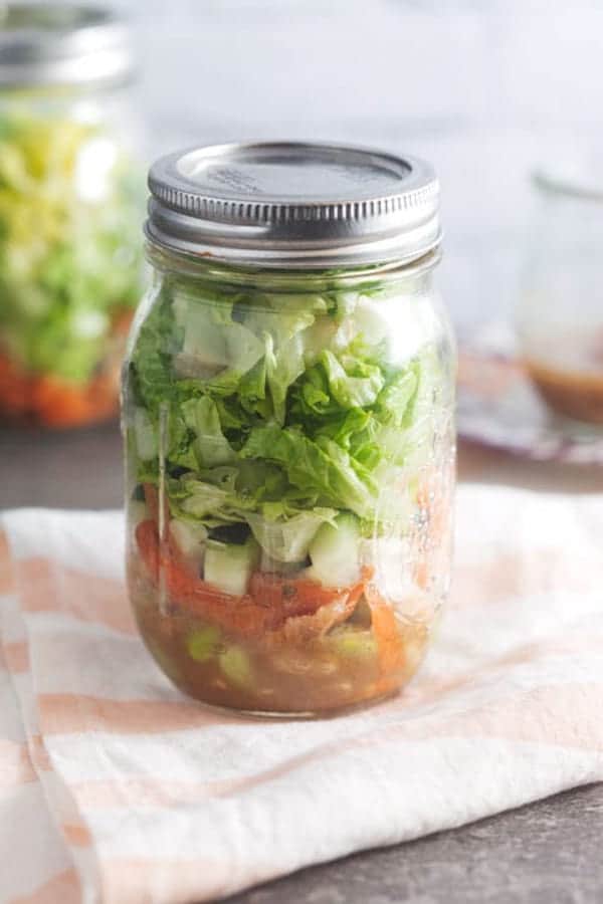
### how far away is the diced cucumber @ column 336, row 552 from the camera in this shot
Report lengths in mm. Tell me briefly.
It's roughly 540 mm from the lens.

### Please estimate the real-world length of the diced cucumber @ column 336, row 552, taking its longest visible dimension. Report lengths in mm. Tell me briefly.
around 18 mm

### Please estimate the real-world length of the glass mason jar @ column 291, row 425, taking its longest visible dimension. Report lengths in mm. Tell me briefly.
I'd say 138 mm.

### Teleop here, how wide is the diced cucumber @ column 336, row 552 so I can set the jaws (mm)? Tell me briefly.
That'd be about 12 mm.

